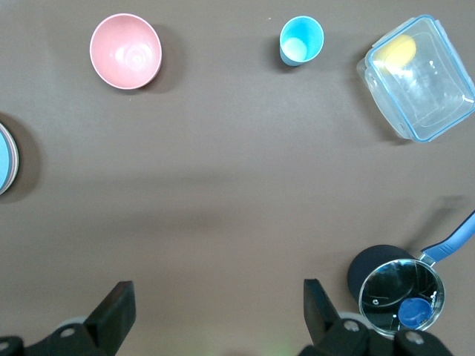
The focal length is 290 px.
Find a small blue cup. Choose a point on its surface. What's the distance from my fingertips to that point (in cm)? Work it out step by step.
Where the fingertips would meet: at (220, 283), depth ≈ 16.4 cm
Small blue cup: at (302, 36), depth ≈ 53.6 cm
Forward = object depth - fingertip depth = 53.6 - 16.4 = 37.2 cm
Right of the fingertips ≈ 12.9 cm
Down from the fingertips ≈ -32.8 cm
Distance = √(forward² + right² + down²) = √(37.2² + 12.9² + (-32.8)²) = 51.2 cm
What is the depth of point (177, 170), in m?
0.620
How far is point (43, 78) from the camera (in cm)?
59.4
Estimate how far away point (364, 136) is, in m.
0.601
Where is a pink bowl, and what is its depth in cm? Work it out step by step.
Pixel: (126, 47)
Edges: (90, 51), (161, 51)
Apparent span = 161 - 90 = 71 px
Actual span ≈ 13.2 cm
Depth = focal length × actual span / apparent span = 290 × 13.2 / 71 = 53.9 cm
